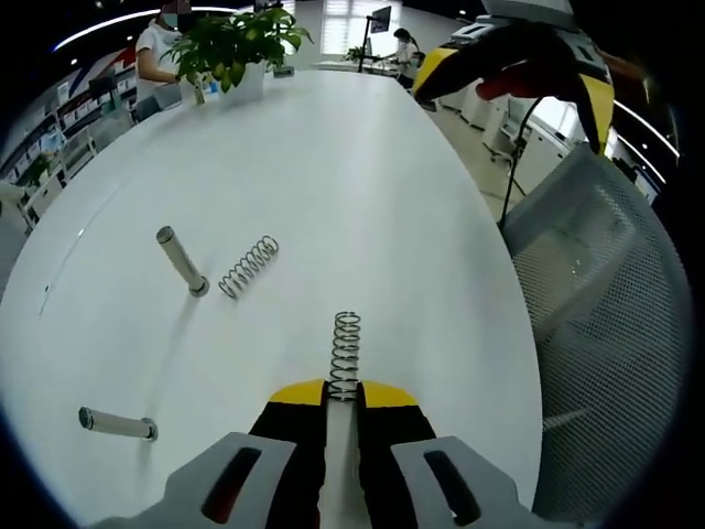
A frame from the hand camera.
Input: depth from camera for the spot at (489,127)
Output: 2353 mm
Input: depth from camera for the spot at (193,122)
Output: 396 mm
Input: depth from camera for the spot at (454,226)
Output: 211 mm
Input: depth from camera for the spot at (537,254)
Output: 192 mm
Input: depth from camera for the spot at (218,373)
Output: 116 mm
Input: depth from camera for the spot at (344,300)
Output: 153 mm
